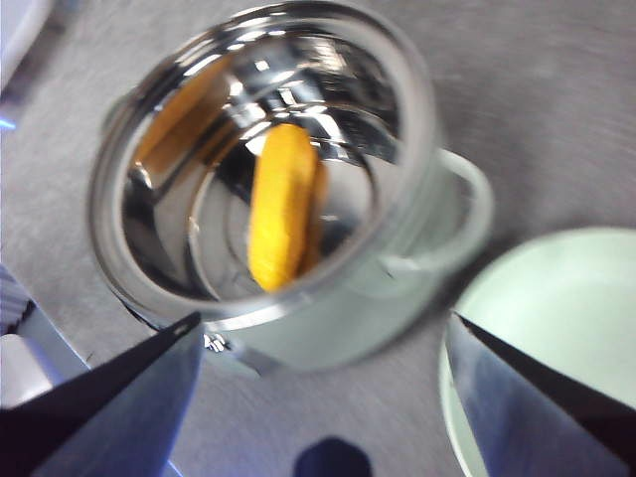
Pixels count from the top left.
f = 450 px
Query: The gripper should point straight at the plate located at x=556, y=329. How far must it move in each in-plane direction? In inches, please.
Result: right by 6.0 inches and down by 3.6 inches
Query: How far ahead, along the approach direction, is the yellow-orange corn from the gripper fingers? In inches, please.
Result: 7.4 inches
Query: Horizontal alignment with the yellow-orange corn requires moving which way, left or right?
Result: left
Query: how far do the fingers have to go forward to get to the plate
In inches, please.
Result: 5.5 inches
